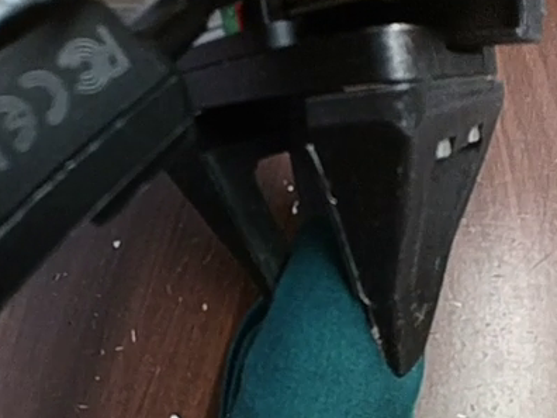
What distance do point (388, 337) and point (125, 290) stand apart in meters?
0.098

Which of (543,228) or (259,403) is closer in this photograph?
(259,403)

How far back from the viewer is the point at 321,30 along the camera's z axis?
0.268 ft

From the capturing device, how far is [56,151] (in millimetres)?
44

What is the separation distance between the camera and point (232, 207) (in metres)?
0.110

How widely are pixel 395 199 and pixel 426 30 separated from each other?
1.16 inches

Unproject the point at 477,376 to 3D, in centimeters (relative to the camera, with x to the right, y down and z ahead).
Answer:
(6.2, 5.0, 13.2)

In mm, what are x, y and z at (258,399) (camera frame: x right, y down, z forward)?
(-4, 41, 97)

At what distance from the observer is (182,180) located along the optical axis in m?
0.114

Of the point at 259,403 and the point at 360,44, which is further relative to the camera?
the point at 259,403

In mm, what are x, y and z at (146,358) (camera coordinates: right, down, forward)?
(-43, 49, 146)

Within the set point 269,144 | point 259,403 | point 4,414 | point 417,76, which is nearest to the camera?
point 417,76

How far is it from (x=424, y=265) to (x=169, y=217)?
10.2 cm

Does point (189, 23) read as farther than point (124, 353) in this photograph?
No

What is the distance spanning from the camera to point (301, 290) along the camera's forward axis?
4.26 inches

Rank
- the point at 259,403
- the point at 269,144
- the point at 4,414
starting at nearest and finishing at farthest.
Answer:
the point at 259,403
the point at 269,144
the point at 4,414

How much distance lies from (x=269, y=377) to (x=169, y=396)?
0.056 m

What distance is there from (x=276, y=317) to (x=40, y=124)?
78 millimetres

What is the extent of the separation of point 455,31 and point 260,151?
56 millimetres

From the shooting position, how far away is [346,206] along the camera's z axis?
0.087 meters

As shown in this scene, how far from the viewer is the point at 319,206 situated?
138 mm

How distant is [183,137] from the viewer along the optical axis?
60 mm

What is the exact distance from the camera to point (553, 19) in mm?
223
